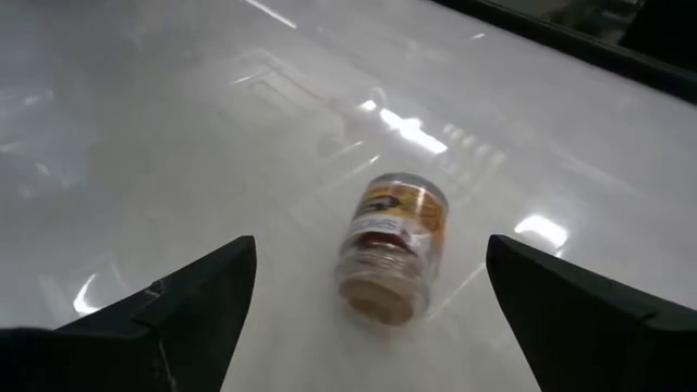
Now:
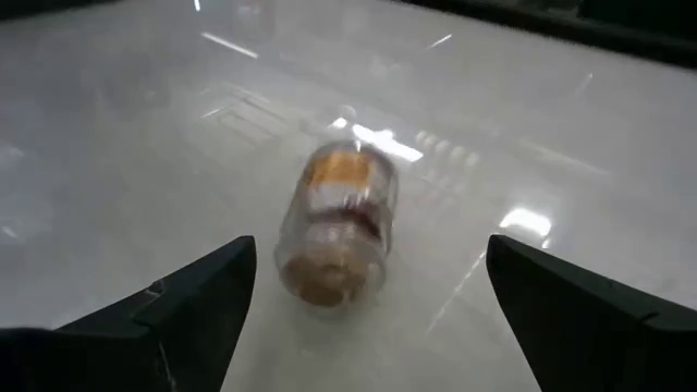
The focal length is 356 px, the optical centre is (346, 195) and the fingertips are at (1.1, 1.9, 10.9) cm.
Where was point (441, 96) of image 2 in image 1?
[472, 92]
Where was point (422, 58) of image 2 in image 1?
[453, 54]
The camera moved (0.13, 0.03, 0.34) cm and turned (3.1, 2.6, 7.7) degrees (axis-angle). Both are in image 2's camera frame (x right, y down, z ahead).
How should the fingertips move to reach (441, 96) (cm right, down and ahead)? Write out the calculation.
In image 1: (472, 92)
Lens distortion: small
With the camera's turn undone = (472, 92) rotated by (-3.1, -2.6, -7.7) degrees = (439, 99)
Shift in y = 99 - 96 = 3 px, too small to triangulate
Depth ≈ 27.1 cm
Right of the camera = (x - centre x) × depth / focal length = (441 - 346) × 27.1 / 356 = 7.2 cm
Down from the camera = (y - centre y) × depth / focal length = (96 - 195) × 27.1 / 356 = -7.5 cm
Offset = (right, down, depth) - fingertips = (7.2, -7.5, 27.1) - (1.1, 1.9, 10.9) = (6.1, -9.4, 16.2) cm
If I closed now, would that point be between the fingertips? no
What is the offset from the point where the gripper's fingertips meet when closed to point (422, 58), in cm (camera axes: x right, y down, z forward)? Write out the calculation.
In image 1: (453, 54)
Lens distortion: small
With the camera's turn undone = (453, 54) rotated by (-3.1, -2.6, -7.7) degrees = (416, 66)
Shift in y = 66 - 58 = 8 px, too small to triangulate
Depth ≈ 32.5 cm
Right of the camera = (x - centre x) × depth / focal length = (422 - 346) × 32.5 / 356 = 6.9 cm
Down from the camera = (y - centre y) × depth / focal length = (58 - 195) × 32.5 / 356 = -12.5 cm
Offset = (right, down, depth) - fingertips = (6.9, -12.5, 32.5) - (1.1, 1.9, 10.9) = (5.8, -14.4, 21.6) cm
If I closed now, would that point be between the fingertips? no
